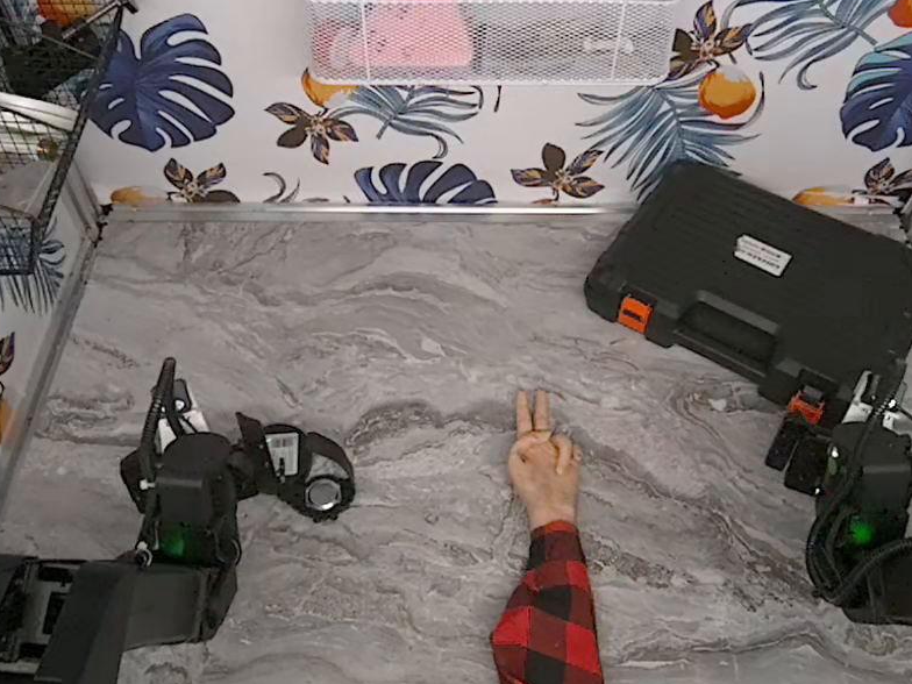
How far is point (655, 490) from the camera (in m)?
0.975
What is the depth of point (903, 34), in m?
1.054
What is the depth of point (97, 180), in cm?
124.8
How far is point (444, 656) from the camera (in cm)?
86.0
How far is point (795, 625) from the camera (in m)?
0.878
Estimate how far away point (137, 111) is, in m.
1.155
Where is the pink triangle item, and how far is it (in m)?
(420, 11), 0.938 m
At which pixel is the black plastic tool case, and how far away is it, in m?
(809, 303), 1.059 m
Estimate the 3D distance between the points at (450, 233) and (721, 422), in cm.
44.8
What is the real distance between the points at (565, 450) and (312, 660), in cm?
34.0
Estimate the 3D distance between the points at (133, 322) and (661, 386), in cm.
68.2
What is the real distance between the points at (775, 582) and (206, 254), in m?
0.821
